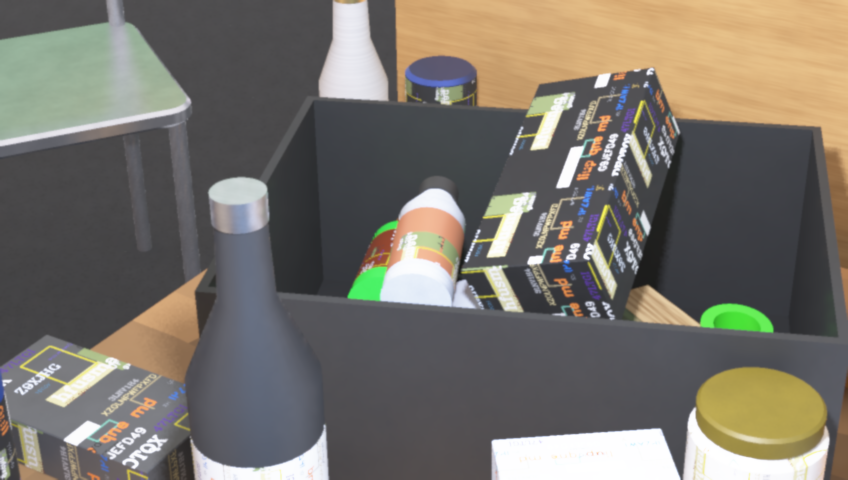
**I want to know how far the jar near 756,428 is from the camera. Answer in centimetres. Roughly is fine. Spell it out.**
Eighty-three centimetres.

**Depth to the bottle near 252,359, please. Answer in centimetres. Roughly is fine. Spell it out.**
Seventy-nine centimetres.

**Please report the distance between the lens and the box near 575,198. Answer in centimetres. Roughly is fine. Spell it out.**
Ninety-eight centimetres.

